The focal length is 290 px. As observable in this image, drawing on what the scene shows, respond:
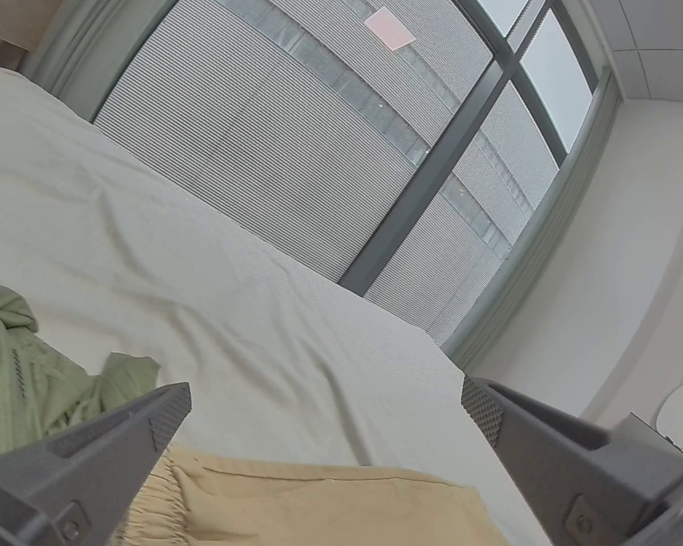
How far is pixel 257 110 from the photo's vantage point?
1075 mm

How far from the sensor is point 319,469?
0.251m

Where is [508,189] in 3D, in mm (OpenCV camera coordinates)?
(1066, -504, 1663)

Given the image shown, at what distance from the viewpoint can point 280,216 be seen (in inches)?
51.33

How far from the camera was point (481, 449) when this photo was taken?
1.746ft

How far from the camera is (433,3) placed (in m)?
1.128

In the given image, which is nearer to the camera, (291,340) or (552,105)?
(291,340)

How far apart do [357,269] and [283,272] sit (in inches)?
30.06

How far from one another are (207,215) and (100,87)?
0.598 metres

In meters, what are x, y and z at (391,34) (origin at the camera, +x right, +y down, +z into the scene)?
(0.261, -1.141, 1.130)

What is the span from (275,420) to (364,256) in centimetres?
128.0

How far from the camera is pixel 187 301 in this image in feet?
1.126

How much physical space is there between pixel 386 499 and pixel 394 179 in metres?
1.405

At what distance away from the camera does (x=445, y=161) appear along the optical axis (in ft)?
4.487

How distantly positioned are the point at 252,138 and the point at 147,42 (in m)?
0.613

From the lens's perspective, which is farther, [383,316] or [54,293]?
[383,316]

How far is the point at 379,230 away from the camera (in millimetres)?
1515

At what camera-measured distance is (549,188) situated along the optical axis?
5.603 feet

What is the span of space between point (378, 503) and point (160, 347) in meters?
0.263

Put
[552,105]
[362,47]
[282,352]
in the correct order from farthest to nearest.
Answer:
[552,105] > [362,47] > [282,352]

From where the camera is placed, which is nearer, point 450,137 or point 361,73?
point 361,73

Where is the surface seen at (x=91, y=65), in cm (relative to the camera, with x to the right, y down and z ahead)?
(-79.3, -64.3, 58.2)

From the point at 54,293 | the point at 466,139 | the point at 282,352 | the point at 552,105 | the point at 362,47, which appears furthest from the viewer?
the point at 552,105
